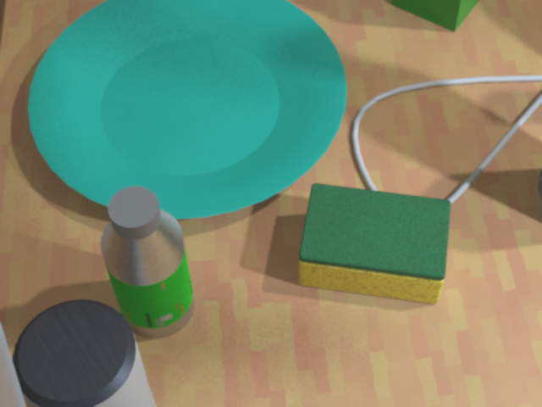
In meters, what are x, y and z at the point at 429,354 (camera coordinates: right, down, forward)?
(0.106, 0.101, 0.624)

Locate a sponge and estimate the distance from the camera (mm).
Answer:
(375, 242), 630 mm

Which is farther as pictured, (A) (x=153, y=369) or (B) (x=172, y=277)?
(A) (x=153, y=369)

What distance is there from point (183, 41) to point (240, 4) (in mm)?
59

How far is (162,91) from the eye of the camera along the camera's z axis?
2.490 feet

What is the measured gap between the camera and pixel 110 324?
50.5 centimetres

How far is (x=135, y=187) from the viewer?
559 mm

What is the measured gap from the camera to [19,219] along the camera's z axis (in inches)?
27.34

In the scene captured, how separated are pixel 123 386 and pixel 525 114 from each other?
40.7cm

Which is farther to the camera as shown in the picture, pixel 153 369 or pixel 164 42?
pixel 164 42

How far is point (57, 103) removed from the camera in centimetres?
73.9

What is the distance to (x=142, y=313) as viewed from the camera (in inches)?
23.85

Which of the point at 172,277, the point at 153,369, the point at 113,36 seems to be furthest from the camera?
the point at 113,36

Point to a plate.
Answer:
(188,101)

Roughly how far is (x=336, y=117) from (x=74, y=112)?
208 millimetres

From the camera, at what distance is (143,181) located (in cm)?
70.2

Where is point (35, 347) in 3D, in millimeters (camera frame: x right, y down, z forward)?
(-126, 77, 498)

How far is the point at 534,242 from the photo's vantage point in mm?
673

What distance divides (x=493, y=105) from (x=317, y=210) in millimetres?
197
